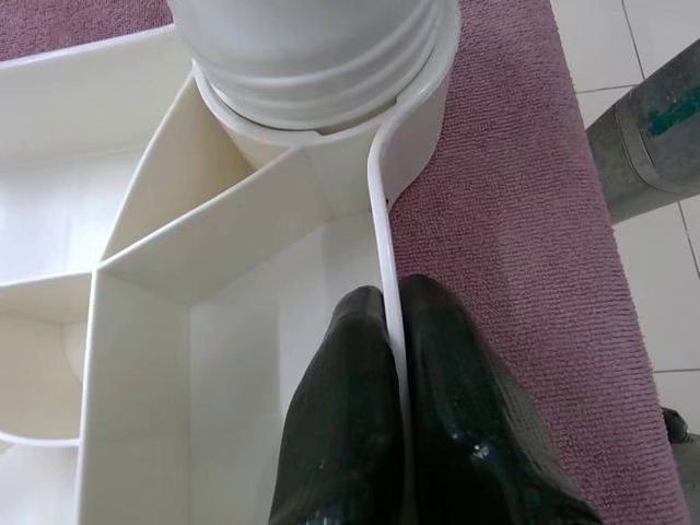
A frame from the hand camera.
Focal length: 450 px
The camera sees the spot at column 213, row 359 at a depth of 14.0 cm.
Between the spot at column 640, row 444 and the spot at column 457, row 156, the object deeper in the scene is the spot at column 457, row 156.
From the lens, the spot at column 632, row 473 is about 10.5 cm away.
